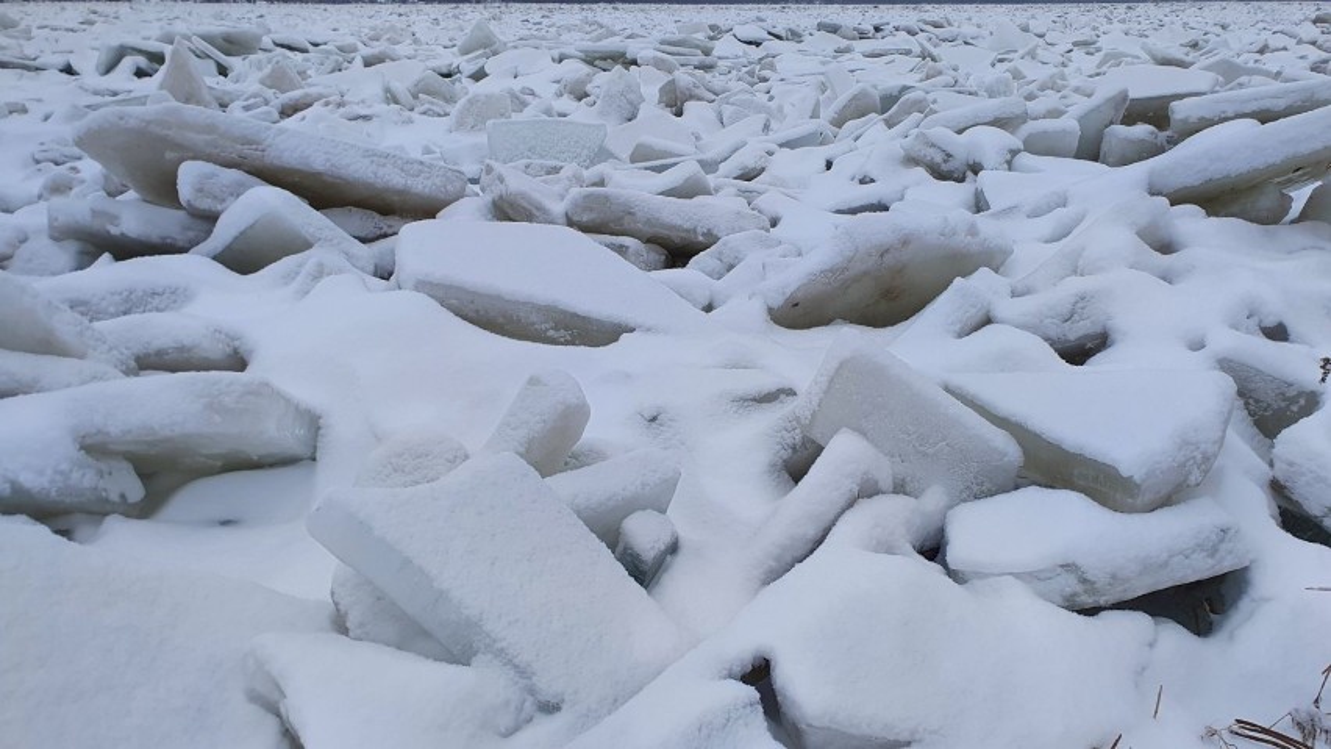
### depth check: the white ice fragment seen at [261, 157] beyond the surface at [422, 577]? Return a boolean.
True

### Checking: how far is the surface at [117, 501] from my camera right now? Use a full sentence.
The surface at [117, 501] is at a depth of 9.1 feet.

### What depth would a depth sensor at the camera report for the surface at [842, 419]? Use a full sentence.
The range from the camera to the surface at [842, 419] is 9.4 feet.

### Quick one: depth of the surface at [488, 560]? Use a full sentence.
The distance from the camera to the surface at [488, 560] is 7.8 feet.

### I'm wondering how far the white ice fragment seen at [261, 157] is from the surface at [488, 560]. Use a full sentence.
The direct distance between the surface at [488, 560] and the white ice fragment seen at [261, 157] works out to 9.6 feet.

